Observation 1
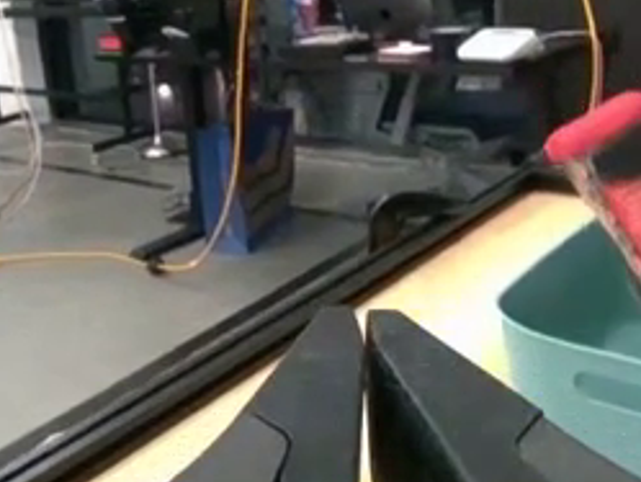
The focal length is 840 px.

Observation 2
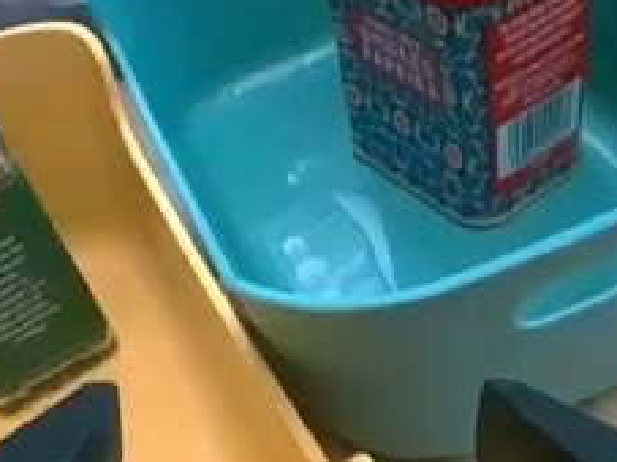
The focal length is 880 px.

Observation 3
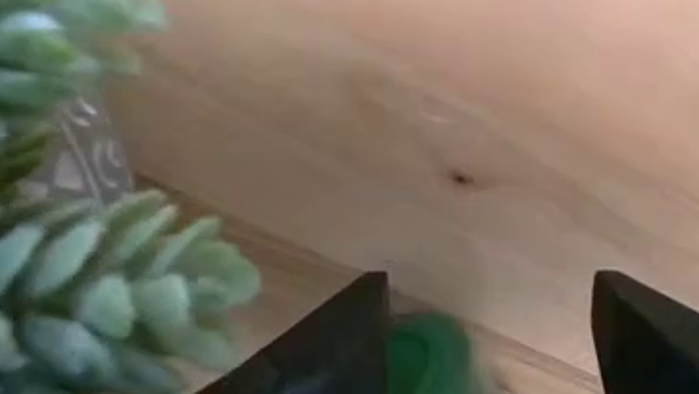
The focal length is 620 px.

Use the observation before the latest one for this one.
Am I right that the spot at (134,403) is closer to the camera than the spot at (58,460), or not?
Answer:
no
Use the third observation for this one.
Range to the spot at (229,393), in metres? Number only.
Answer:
0.07
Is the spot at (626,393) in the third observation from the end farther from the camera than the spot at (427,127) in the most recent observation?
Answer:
yes
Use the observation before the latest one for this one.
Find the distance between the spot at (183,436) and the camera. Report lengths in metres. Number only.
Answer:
0.24
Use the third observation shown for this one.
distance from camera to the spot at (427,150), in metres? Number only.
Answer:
0.13
